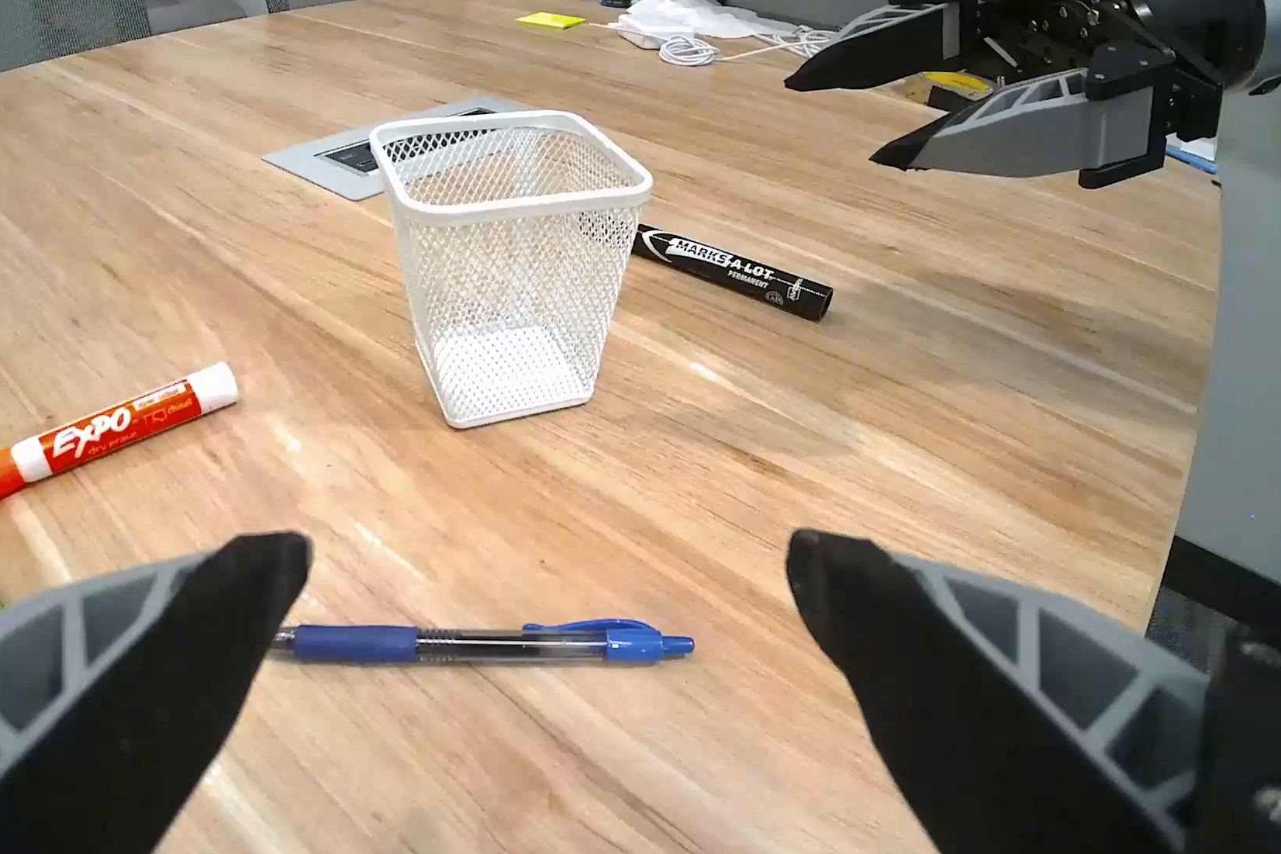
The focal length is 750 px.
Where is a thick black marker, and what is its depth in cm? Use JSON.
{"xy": [790, 292], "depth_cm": 41.8}
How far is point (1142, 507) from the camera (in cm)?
30.5
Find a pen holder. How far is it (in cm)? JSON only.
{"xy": [515, 212], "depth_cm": 26.0}
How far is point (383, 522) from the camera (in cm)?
28.1
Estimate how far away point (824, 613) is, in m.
0.098
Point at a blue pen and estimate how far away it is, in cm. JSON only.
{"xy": [611, 639], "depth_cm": 23.5}
